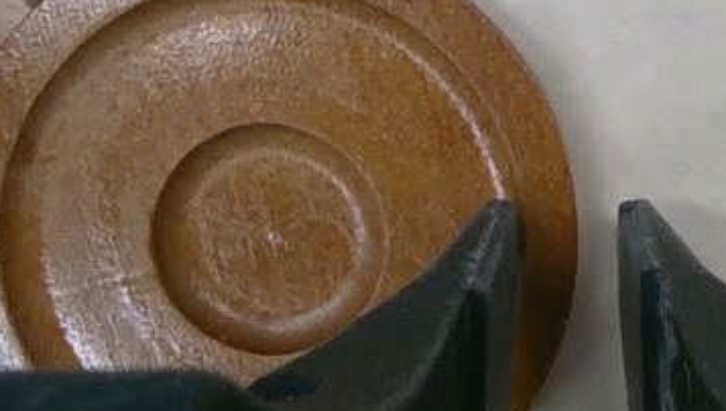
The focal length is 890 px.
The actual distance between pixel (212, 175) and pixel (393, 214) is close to 3.4 cm.
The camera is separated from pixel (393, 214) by 15.9 cm.
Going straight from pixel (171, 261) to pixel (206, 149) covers 2.1 cm.
